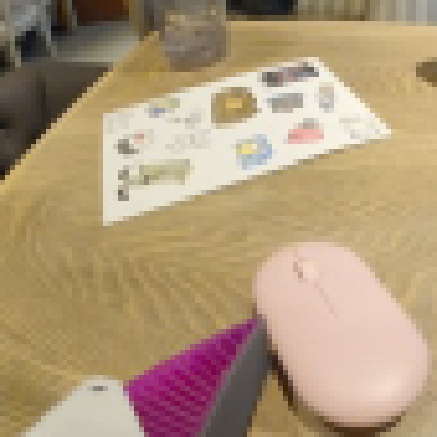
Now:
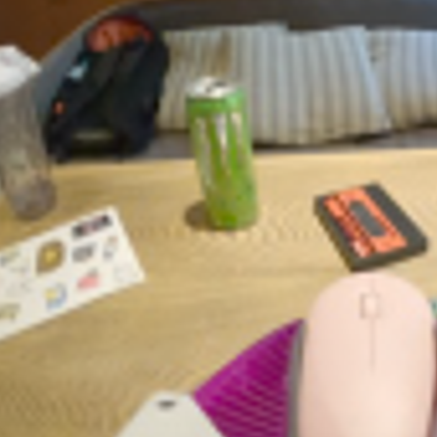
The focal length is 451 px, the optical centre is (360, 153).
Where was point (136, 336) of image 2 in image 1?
[400, 202]
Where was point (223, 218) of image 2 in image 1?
out of view
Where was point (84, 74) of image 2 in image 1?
out of view
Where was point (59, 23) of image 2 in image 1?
out of view
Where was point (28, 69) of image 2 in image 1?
out of view
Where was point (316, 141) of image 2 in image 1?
out of view
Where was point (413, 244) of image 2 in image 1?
out of view
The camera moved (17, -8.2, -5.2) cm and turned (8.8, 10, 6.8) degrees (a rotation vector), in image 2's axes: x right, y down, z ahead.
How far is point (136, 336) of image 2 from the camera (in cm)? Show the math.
Match in image 1: (400, 202)
Lens distortion: too large to triangulate
Estimated depth ≈ 32.0 cm
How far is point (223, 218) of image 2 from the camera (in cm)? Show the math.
Match in image 1: out of view, so can't triangulate
Estimated depth ≈ 44.6 cm
